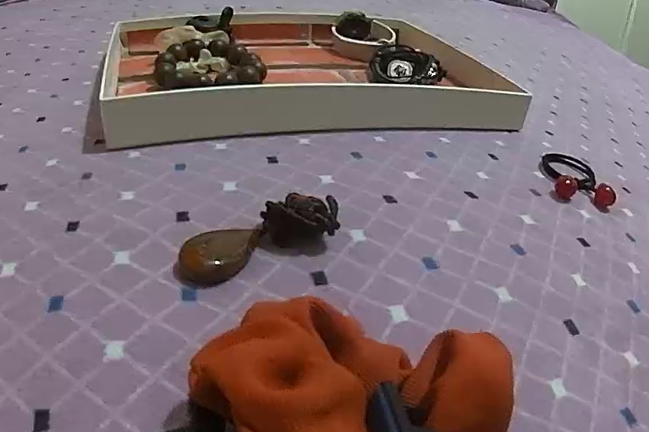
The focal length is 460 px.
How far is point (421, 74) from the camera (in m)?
0.381
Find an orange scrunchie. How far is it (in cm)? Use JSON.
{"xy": [296, 375], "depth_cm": 9.9}
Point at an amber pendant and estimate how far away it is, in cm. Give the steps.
Pixel: (213, 256)
Opposite edges: (178, 260), (252, 253)
Span in the image = √((252 - 178)² + (260 - 253)²) = 74 px
Physical span ≈ 3.1 cm
Distance from the camera = focal length × physical span / span in the image = 460 × 3.1 / 74 = 19.3 cm
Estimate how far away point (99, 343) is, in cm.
15.5
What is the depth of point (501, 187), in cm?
26.8
